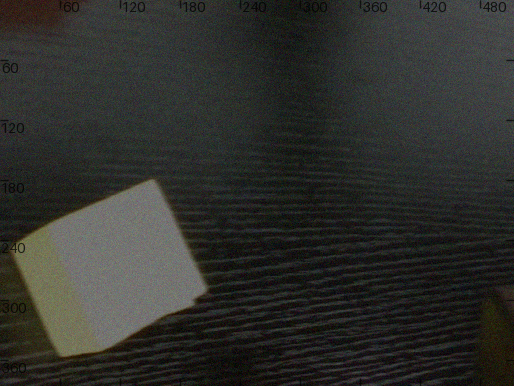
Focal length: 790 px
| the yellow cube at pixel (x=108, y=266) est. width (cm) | 4.8 |
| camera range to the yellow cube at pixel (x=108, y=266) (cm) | 21.8 |
